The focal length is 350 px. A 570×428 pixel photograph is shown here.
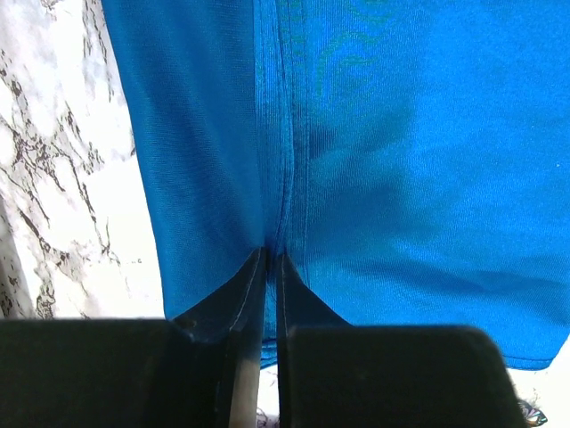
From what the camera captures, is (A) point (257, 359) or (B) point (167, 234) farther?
(B) point (167, 234)

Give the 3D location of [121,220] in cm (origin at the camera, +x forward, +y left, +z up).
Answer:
(14.5, 6.9, -0.1)

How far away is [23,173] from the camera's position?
0.445 ft

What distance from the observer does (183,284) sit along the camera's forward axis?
0.512 ft

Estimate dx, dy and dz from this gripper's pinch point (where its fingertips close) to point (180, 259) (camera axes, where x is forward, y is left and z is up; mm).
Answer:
(2, 40, 1)

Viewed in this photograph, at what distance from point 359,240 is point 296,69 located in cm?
7.2

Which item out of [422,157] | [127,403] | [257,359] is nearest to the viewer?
[127,403]

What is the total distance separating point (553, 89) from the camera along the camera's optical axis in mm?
123

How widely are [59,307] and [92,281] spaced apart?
0.024 meters

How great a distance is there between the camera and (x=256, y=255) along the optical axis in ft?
0.452

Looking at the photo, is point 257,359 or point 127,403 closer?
point 127,403

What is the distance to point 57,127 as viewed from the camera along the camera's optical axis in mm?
129

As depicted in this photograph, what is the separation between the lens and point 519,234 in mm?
145

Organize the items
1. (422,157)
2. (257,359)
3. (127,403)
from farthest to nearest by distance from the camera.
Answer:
(422,157) → (257,359) → (127,403)

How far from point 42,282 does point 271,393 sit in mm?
128

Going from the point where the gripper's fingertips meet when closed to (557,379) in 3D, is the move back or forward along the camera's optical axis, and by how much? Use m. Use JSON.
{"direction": "forward", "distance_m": 0.046}

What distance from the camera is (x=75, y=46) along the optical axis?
118 millimetres

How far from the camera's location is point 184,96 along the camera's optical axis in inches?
4.88

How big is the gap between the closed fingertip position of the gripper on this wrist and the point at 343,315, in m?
0.046

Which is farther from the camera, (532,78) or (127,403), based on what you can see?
(532,78)

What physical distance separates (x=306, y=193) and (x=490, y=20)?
0.279 ft

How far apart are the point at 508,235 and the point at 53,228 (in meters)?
0.192

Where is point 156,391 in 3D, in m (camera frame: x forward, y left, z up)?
(0.038, 0.014, -0.019)

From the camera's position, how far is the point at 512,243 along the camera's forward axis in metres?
0.147

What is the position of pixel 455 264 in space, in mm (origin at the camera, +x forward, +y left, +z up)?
(150, -73, -20)

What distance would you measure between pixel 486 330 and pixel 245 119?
14.9cm

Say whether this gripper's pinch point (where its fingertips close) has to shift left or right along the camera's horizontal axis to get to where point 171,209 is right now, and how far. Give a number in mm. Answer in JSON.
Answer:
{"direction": "left", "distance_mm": 41}
